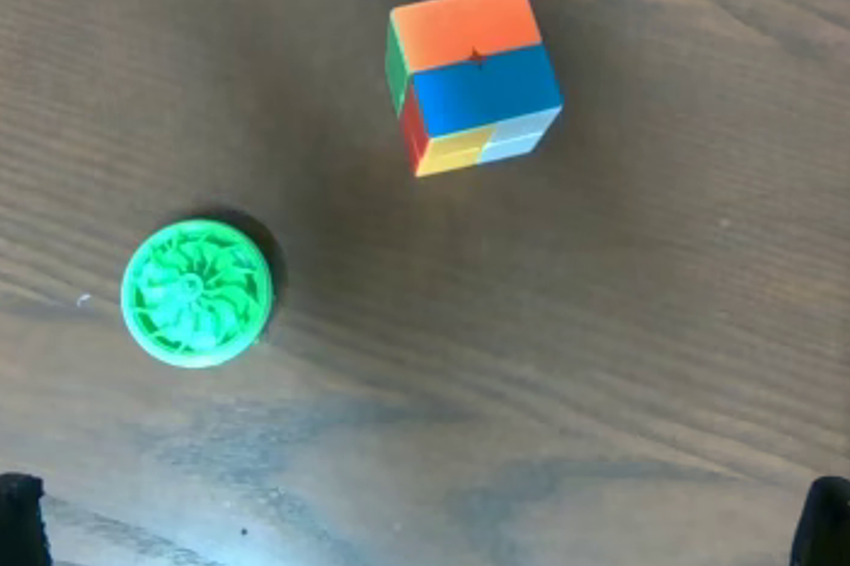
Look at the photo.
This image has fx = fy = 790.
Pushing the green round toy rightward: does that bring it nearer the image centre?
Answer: Yes.
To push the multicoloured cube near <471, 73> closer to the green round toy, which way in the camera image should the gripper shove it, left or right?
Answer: Left.
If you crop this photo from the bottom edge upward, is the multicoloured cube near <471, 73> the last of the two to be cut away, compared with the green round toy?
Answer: Yes.
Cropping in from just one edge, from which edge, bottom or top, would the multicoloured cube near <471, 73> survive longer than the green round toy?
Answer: Bottom.
